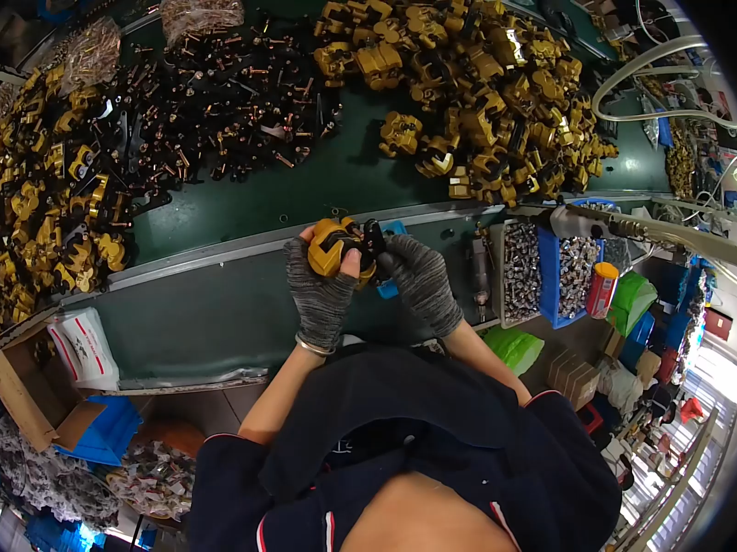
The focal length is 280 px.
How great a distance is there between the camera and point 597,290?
0.48 metres

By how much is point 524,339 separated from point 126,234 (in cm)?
115.1

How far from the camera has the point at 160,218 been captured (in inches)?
17.13

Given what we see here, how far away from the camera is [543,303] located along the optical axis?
568 millimetres

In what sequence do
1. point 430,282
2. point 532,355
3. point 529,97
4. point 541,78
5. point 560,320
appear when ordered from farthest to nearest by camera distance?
point 532,355 → point 560,320 → point 529,97 → point 541,78 → point 430,282

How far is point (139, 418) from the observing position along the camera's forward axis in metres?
0.78

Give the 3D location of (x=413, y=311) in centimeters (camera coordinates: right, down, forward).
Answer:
(5.5, 4.2, 33.6)

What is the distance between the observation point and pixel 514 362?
82.2cm

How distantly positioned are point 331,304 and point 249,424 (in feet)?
0.68

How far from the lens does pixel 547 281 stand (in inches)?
21.07

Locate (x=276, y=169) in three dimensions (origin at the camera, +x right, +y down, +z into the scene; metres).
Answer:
(-0.167, -0.199, 0.476)

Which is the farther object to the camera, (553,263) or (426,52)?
(553,263)

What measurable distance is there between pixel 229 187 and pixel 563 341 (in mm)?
2151

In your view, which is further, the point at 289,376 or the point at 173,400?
the point at 173,400

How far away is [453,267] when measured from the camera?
62.1 cm

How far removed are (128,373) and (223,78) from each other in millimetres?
713

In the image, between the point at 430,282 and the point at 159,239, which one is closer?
the point at 430,282

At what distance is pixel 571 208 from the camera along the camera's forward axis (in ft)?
1.21

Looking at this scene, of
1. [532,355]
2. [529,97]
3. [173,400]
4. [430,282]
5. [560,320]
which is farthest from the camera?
[173,400]

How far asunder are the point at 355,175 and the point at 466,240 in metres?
0.28

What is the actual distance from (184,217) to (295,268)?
0.32m

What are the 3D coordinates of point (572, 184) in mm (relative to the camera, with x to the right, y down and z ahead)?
(609, -269, 641)

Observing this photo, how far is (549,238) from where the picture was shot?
18.97 inches
